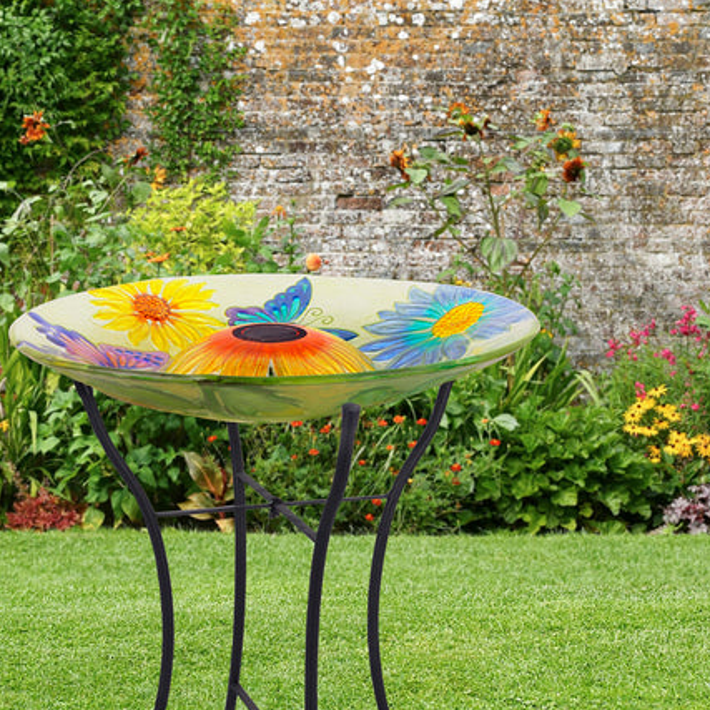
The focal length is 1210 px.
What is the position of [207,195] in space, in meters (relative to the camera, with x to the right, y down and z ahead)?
(-0.89, -0.95, 7.25)

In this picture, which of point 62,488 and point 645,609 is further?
point 62,488

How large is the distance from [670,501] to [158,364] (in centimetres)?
444

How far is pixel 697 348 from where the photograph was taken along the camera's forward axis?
23.8 ft

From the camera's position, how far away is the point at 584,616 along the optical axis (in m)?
4.37

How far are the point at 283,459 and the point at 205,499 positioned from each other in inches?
17.1

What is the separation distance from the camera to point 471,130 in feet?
22.3

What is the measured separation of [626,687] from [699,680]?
9.5 inches

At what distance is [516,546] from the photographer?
5.56 m

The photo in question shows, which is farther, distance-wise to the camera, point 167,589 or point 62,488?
point 62,488

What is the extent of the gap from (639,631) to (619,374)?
274 cm

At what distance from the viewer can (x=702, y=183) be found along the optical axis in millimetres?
7694

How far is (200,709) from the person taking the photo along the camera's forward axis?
3452 mm

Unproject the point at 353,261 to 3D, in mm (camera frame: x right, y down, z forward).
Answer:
(-14, -573, 7527)

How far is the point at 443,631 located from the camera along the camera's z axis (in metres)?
4.20

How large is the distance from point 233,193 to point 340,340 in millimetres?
5099

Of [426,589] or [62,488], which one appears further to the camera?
[62,488]

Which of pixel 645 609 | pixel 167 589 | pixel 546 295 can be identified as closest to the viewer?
pixel 167 589

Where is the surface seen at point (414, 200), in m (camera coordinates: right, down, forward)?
(0.36, -0.94, 7.52)

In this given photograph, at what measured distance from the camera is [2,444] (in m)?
5.97

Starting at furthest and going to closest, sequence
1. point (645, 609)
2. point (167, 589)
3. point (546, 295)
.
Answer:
point (546, 295) → point (645, 609) → point (167, 589)

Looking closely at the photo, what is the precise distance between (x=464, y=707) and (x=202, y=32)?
507cm

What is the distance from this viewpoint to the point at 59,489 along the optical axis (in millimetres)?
5881
